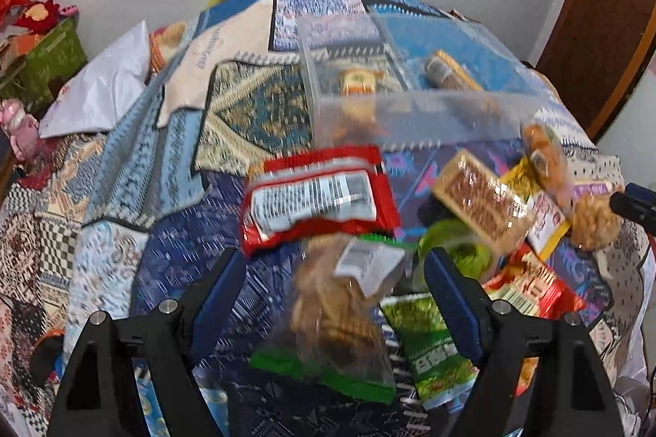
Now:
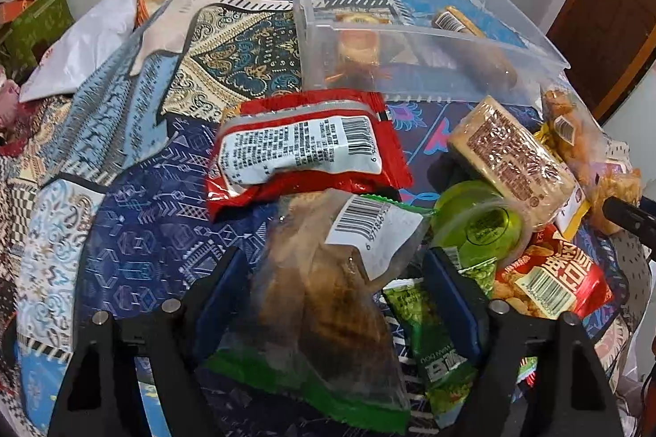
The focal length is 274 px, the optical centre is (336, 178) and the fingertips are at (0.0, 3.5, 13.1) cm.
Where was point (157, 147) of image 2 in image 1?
[194, 198]
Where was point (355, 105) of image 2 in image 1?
[356, 162]
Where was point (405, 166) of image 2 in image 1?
[397, 210]
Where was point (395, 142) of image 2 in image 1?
[388, 191]
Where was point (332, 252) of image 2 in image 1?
[339, 280]
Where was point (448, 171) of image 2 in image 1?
[435, 208]
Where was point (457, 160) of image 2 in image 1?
[437, 203]
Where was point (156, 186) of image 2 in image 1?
[198, 231]
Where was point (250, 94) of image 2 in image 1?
[269, 150]
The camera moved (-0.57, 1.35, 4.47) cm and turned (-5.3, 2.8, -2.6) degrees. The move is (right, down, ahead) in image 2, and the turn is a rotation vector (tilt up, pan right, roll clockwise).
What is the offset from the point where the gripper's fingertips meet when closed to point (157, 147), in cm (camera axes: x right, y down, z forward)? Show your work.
In image 1: (194, 198)
Lens distortion: too large to triangulate
Depth ~ 16.0 cm
Right of the camera ~ -12.4 cm
Down from the camera ~ -2.2 cm
Offset = (right, down, depth) - fingertips = (-12.4, -2.2, 16.0) - (0.0, 3.5, 13.1) = (-12.4, -5.7, 2.9) cm
Between the fingers? no
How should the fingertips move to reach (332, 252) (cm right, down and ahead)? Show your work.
In image 1: (339, 280)
Lens distortion: small
Corrected for the turn = (339, 280) rotated by (5.3, -2.8, 2.6) degrees = (322, 252)
Disparity in x = 322 - 332 = -10 px
Pixels from centre = 322 - 336 = -14 px
Depth = (focal length * move right - pixels from centre * move ahead) / disparity = (274 * (-0.57) - (-14) * 4.47) / (-10) = (-156.18 - (-62.58)) / (-10) = -93.6 / (-10) = 9.4 cm
Right of the camera = (x - centre x) * depth / focal length = (332 - 336) * 9.4 / 274 = -0.1 cm
Down from the camera = (y - centre y) * depth / focal length = (252 - 178) * 9.4 / 274 = 2.5 cm
Offset = (right, down, depth) - fingertips = (-0.1, 2.5, 9.4) - (0.0, 3.5, 13.1) = (-0.1, -1.0, -3.7) cm
Between the fingers? no
